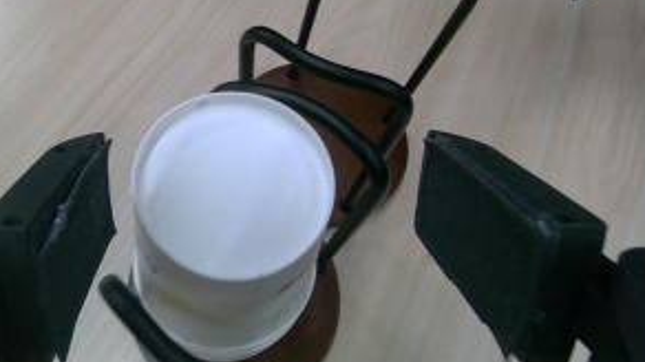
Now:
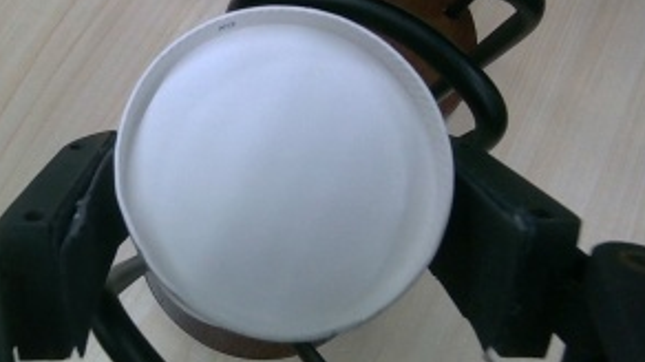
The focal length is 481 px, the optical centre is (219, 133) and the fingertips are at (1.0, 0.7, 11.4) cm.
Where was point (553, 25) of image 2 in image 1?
[469, 132]
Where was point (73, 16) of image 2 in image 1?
[86, 118]
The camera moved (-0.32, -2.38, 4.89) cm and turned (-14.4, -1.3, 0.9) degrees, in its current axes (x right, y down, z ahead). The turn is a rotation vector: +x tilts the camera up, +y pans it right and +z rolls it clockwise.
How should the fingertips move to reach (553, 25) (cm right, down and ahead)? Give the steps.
In image 1: (469, 132)
Lens distortion: small
Without the rotation = (469, 132) rotated by (14.4, 1.3, -0.9) degrees = (491, 3)
Disparity in x = 491 - 553 = -62 px
Pixels from centre = 491 - 219 = 272 px
Depth = (focal length * move right - pixels from centre * move ahead) / disparity = (481 * (-0.32) - 272 * 4.89) / (-62) = (-153.92 - 1330.08) / (-62) = -1484 / (-62) = 23.9 cm
Right of the camera ≈ 16.8 cm
Down from the camera ≈ -5.4 cm
From the fingertips = (right, down, depth) - fingertips = (16.8, -5.4, 23.9) - (1.0, 0.7, 11.4) = (15.8, -6.1, 12.5) cm
Between the fingers? no
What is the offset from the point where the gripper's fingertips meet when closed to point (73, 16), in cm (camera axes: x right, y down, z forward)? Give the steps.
In image 1: (86, 118)
Lens distortion: small
Without the rotation = (86, 118) rotated by (14.4, 1.3, -0.9) degrees = (91, -4)
Disparity in y = -4 - 16 = -20 px
Pixels from centre = -4 - 133 = -137 px
Depth = (focal length * move down - pixels from centre * move ahead) / disparity = (481 * (-2.38) - (-137) * 4.89) / (-20) = (-1144.78 - (-669.93)) / (-20) = -474.85 / (-20) = 23.7 cm
Right of the camera = (x - centre x) * depth / focal length = (73 - 219) * 23.7 / 481 = -7.2 cm
Down from the camera = (y - centre y) * depth / focal length = (16 - 133) * 23.7 / 481 = -5.8 cm
From the fingertips = (right, down, depth) - fingertips = (-7.2, -5.8, 23.7) - (1.0, 0.7, 11.4) = (-8.2, -6.5, 12.3) cm
Between the fingers? no
